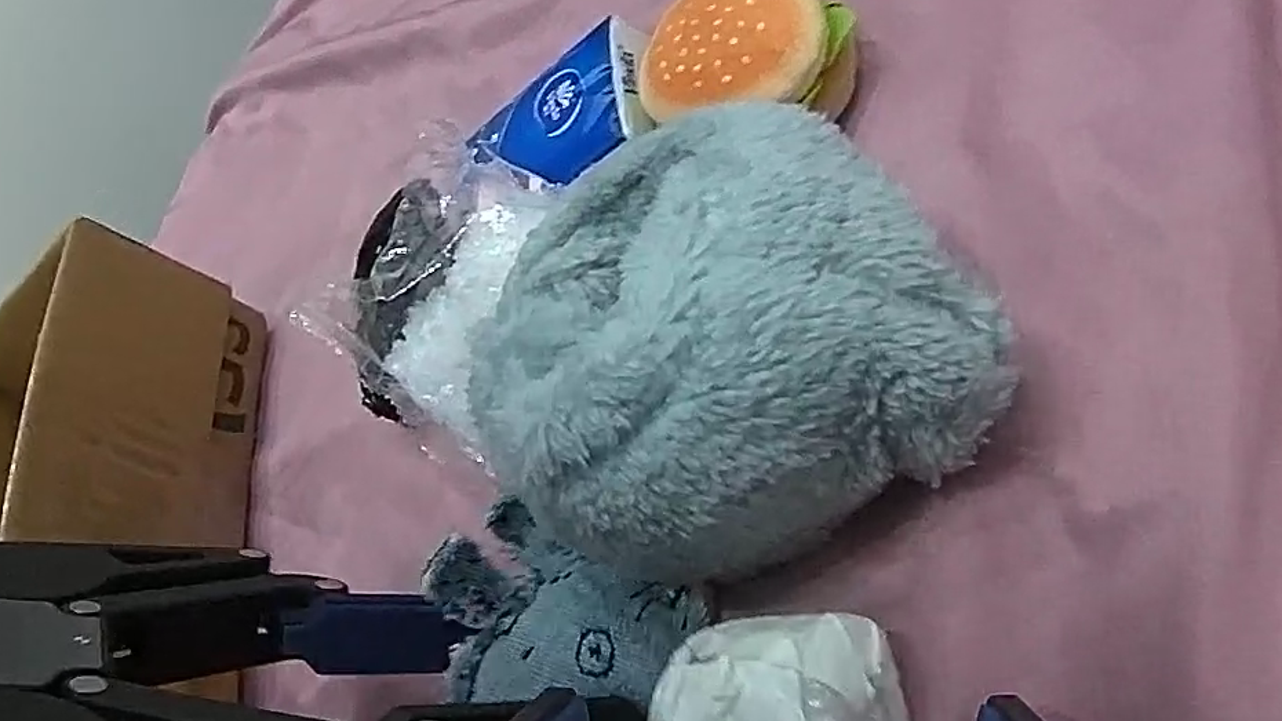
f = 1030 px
Would the grey plush at <732, 335> make it through a 2 in-wide passage?

No.

Work out how far the grey plush at <732, 335> is from the camera's viewpoint. Use inches.

6.1

Estimate the distance between the camera and the cardboard box at <104, 397>. Use inches.

12.0

